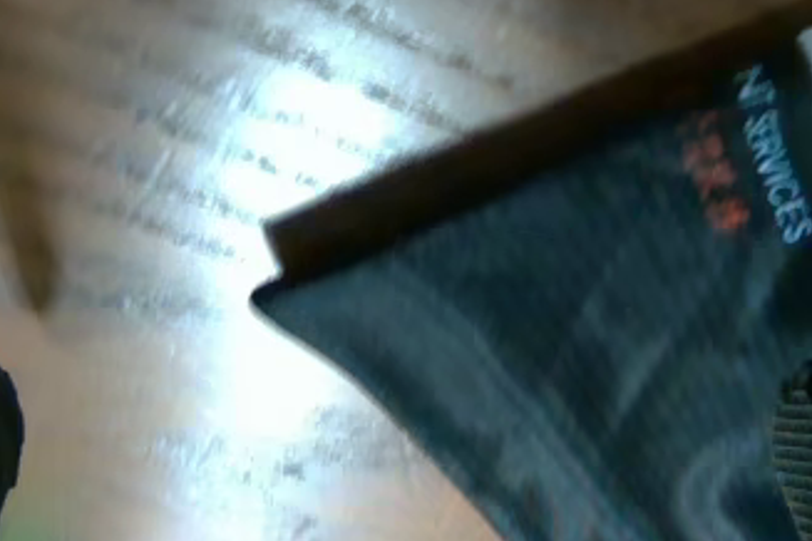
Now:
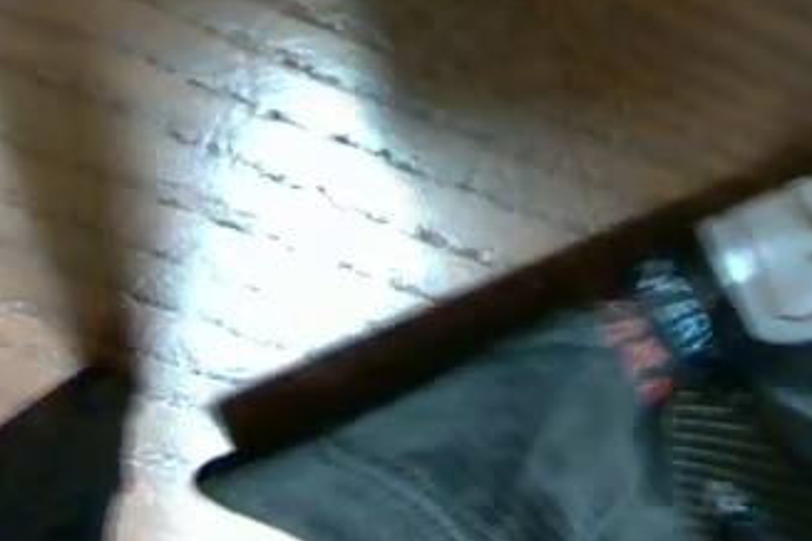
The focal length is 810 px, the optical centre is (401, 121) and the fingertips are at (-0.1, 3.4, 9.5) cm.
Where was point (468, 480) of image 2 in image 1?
[519, 315]
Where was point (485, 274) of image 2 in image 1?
[519, 105]
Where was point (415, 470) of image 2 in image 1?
[465, 301]
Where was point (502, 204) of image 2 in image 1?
[538, 28]
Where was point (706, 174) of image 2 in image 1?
out of view
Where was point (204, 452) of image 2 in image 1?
[252, 279]
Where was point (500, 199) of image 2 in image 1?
[536, 22]
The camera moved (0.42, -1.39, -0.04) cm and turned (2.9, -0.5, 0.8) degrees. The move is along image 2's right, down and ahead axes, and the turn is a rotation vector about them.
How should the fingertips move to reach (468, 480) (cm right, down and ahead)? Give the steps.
Same point in image 1: (519, 315)
Lens distortion: small
Without the rotation = (519, 315) rotated by (-2.9, 0.5, -0.8) degrees = (531, 357)
Shift in y = 357 − 480 = -123 px
Pixels from centre = 357 − 121 = 236 px
Depth = (focal length × move down − pixels from centre × move ahead) ÷ shift = (810 × (-1.39) − 236 × (-0.04)) ÷ (-123) = (-1125.9 − (-9.44)) ÷ (-123) = -1116.46 ÷ (-123) = 9.1 cm
Right of the camera = (x − centre x) × depth ÷ focal length = (468 − 401) × 9.1 ÷ 810 = 0.8 cm
Down from the camera = (y − centre y) × depth ÷ focal length = (480 − 121) × 9.1 ÷ 810 = 4.0 cm
Offset = (right, down, depth) − fingertips = (0.8, 4.0, 9.1) − (-0.1, 3.4, 9.5) = (0.9, 0.6, -0.4) cm
Between the fingers? yes
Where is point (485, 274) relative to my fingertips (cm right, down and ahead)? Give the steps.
Same point in image 1: (519, 105)
Lens distortion: small
Without the rotation = (519, 105) rotated by (-2.9, 0.5, -0.8) degrees = (526, 144)
Shift in y = 144 − 274 = -130 px
Pixels from centre = 144 − 121 = 23 px
Depth = (focal length × move down − pixels from centre × move ahead) ÷ shift = (810 × (-1.39) − 23 × (-0.04)) ÷ (-130) = (-1125.9 − (-0.92)) ÷ (-130) = -1124.98 ÷ (-130) = 8.7 cm
Right of the camera = (x − centre x) × depth ÷ focal length = (485 − 401) × 8.7 ÷ 810 = 0.9 cm
Down from the camera = (y − centre y) × depth ÷ focal length = (274 − 121) × 8.7 ÷ 810 = 1.6 cm
Offset = (right, down, depth) − fingertips = (0.9, 1.6, 8.7) − (-0.1, 3.4, 9.5) = (1.0, -1.8, -0.8) cm
Between the fingers? no
